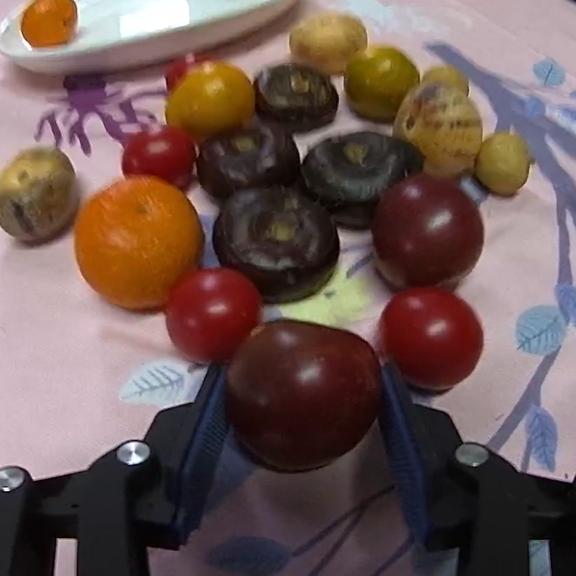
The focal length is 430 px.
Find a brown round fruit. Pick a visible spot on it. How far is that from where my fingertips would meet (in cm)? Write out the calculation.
Where the fingertips would meet: at (302, 374), depth ≈ 13.1 cm
Brown round fruit: at (301, 385), depth ≈ 9.4 cm
Ahead = object depth − fingertip depth = 9.4 − 13.1 = -3.7 cm
Right of the fingertips ≈ 0.0 cm
Down from the fingertips ≈ -0.7 cm
Distance = √(ahead² + right² + down²) = √((-3.7)² + 0.0² + (-0.7)²) = 3.8 cm
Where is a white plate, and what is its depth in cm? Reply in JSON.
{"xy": [153, 8], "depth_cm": 29.9}
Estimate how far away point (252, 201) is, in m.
0.148
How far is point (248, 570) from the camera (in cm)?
9.2
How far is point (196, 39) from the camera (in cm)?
22.2
